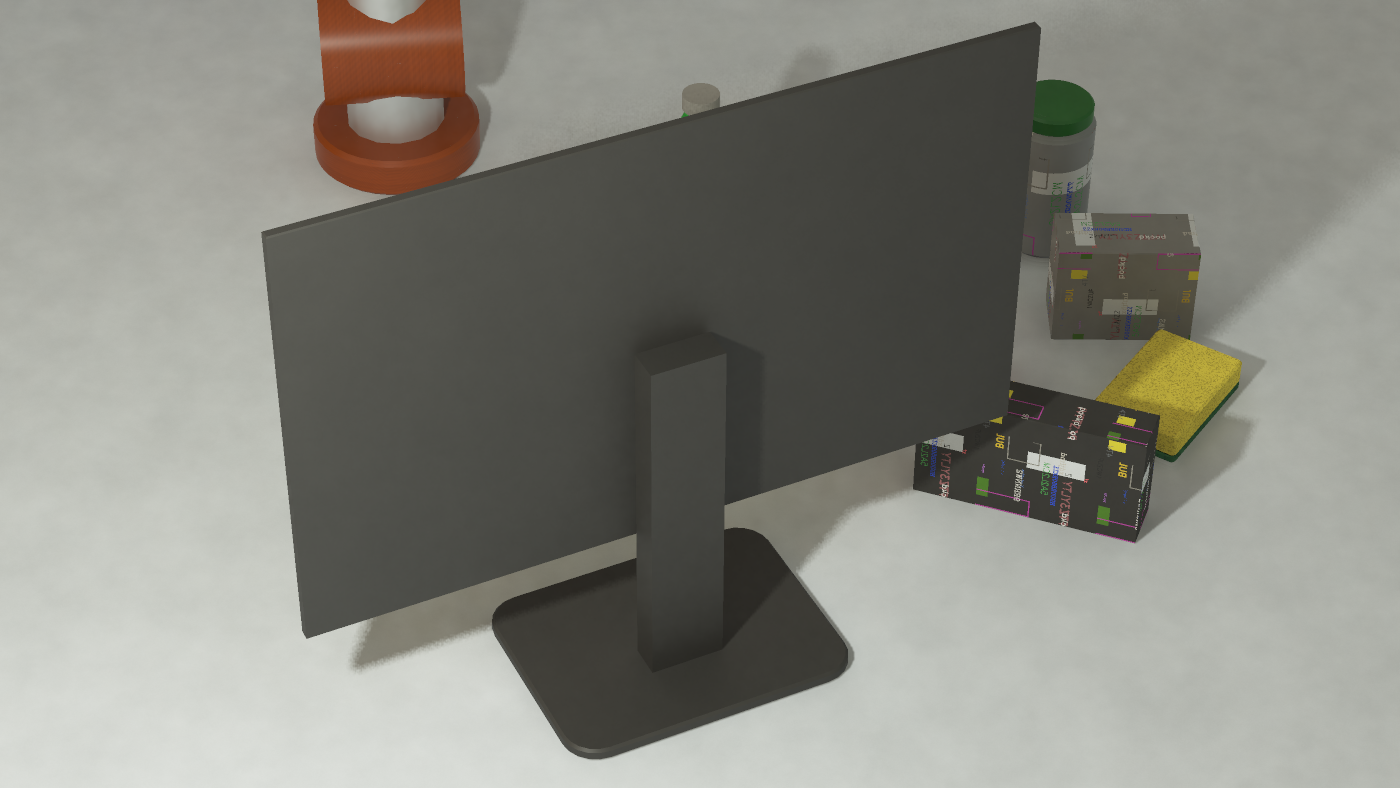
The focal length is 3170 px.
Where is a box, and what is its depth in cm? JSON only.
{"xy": [1122, 275], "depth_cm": 249.7}
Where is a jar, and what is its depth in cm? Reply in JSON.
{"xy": [1058, 160], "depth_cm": 255.3}
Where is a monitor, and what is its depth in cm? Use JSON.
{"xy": [651, 373], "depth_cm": 206.1}
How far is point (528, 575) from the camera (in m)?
2.322
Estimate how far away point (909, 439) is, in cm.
224.8
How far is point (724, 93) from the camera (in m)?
2.807
